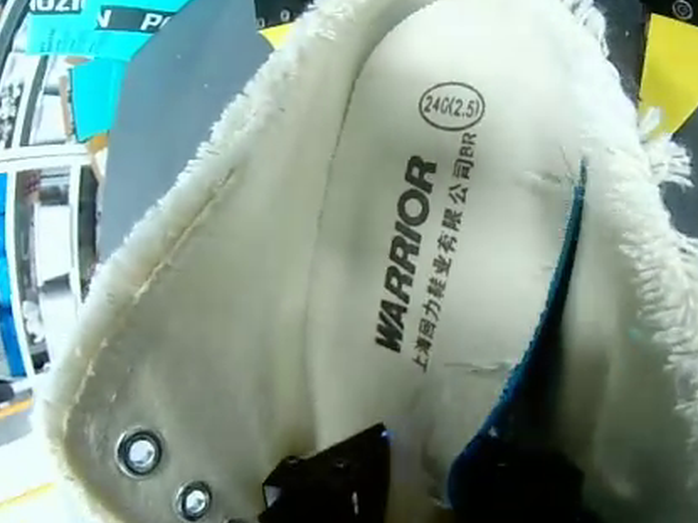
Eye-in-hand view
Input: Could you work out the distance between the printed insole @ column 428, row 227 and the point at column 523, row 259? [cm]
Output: around 2.3 centimeters
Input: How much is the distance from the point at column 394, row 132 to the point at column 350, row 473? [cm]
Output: around 8.3 centimeters
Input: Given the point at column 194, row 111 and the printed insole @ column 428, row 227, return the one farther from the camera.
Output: the point at column 194, row 111
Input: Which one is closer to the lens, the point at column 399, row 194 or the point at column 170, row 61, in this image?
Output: the point at column 399, row 194
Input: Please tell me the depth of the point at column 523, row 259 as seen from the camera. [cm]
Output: around 6.8 centimeters
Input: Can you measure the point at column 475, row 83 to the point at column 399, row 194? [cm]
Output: around 3.3 centimeters
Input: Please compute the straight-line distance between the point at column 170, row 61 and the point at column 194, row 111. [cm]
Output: around 8.8 centimeters
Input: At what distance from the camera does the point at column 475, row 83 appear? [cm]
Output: around 7.2 centimeters
